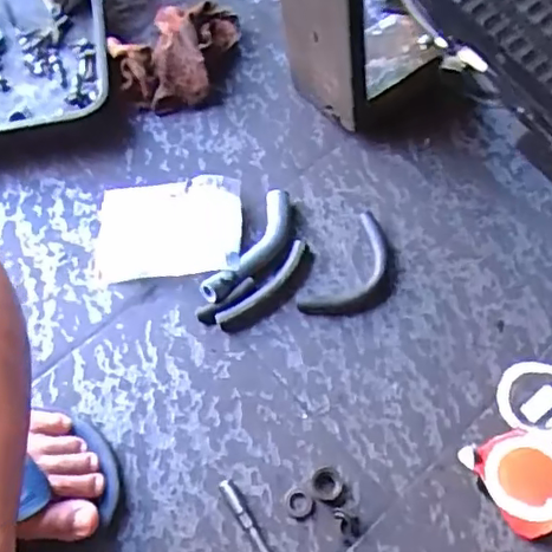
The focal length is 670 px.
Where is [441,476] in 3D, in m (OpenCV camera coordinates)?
(0.142, 0.172, 0.589)

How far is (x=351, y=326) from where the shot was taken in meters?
0.651

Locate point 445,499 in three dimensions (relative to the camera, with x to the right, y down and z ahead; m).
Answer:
(0.143, 0.189, 0.582)

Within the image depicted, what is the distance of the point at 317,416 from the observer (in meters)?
0.616

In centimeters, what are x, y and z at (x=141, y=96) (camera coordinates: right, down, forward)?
(-15.9, -21.1, 77.9)

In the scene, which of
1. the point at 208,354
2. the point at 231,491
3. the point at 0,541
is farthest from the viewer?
the point at 208,354

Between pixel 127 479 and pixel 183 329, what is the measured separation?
5.76 inches

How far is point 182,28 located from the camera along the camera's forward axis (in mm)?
759

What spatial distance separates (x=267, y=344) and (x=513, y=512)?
25.3cm

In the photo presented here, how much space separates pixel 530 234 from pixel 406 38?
265mm

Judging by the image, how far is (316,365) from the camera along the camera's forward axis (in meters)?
0.637

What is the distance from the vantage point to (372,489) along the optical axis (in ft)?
1.920

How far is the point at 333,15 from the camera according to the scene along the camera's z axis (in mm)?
631

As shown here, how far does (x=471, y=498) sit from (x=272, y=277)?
26.4 centimetres

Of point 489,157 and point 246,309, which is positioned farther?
point 489,157

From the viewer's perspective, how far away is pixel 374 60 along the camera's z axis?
0.754 meters

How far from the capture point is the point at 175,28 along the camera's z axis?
76.1 cm

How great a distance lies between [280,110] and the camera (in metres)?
0.765

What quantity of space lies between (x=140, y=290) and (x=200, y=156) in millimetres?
177

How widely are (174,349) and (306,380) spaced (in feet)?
0.427

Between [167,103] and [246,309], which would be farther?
[167,103]

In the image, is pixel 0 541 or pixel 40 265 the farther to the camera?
pixel 40 265

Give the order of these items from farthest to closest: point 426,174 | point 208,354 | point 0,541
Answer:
point 426,174, point 208,354, point 0,541
